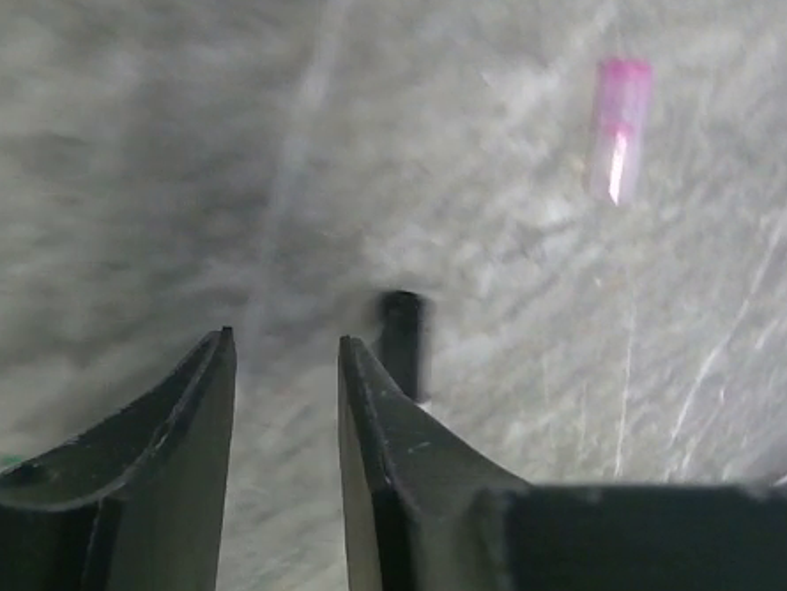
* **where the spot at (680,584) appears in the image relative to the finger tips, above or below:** Below.
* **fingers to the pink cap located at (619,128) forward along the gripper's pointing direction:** 8.0 cm.
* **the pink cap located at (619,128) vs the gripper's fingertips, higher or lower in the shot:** Higher.
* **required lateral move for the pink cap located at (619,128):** Right.
